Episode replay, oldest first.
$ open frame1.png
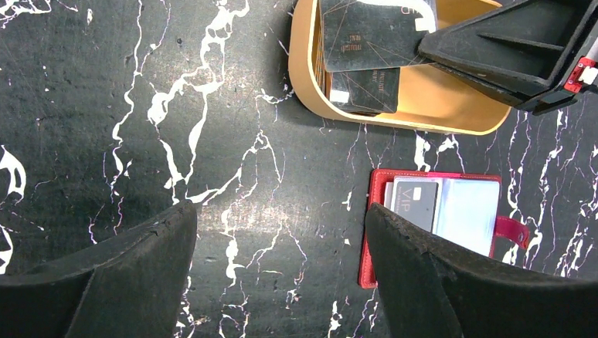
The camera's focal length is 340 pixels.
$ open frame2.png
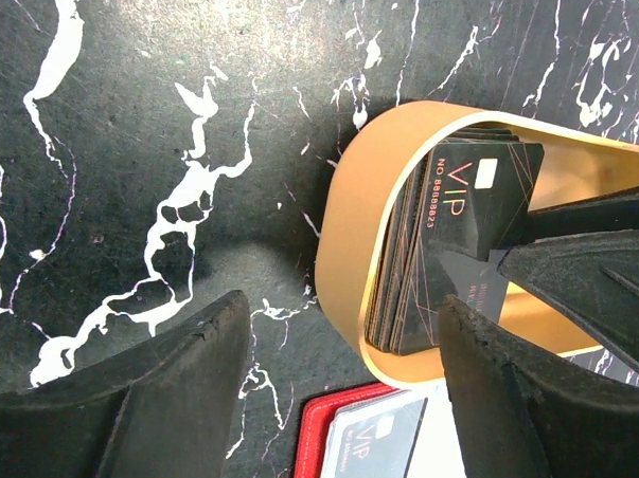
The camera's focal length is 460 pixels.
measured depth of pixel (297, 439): 0.213 m
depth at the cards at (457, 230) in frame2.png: 0.167 m
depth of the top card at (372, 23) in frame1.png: 0.228 m
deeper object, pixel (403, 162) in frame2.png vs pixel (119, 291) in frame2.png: pixel (119, 291) in frame2.png
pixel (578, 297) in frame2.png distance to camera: 0.164 m
